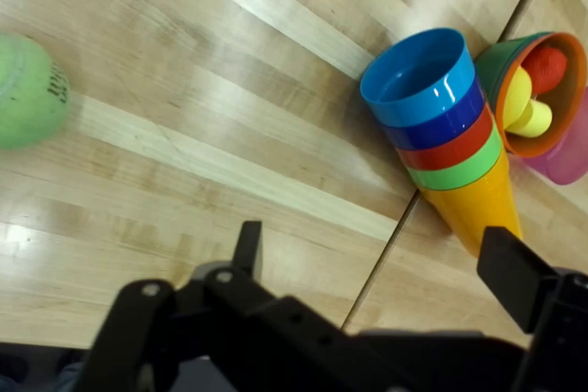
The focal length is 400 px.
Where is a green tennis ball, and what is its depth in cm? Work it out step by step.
Location: (6, 90)
Edges: (11, 32), (11, 148)
Apparent size = 148 − 32 = 116 px
Actual size ≈ 6.1 cm
Distance = focal length × actual size / apparent size = 400 × 6.1 / 116 = 21.0 cm
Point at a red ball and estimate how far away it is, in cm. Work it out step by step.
Location: (545, 69)
Edges: (528, 73), (567, 59)
Apparent size = √((567 − 528)² + (73 − 59)²) = 41 px
Actual size ≈ 4.0 cm
Distance = focal length × actual size / apparent size = 400 × 4.0 / 41 = 39.0 cm
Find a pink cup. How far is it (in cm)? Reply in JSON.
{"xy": [577, 136], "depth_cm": 49.5}
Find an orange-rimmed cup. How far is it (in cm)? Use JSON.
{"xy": [577, 71], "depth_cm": 39.9}
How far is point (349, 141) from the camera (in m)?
0.378
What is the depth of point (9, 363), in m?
1.179
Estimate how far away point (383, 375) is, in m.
0.071
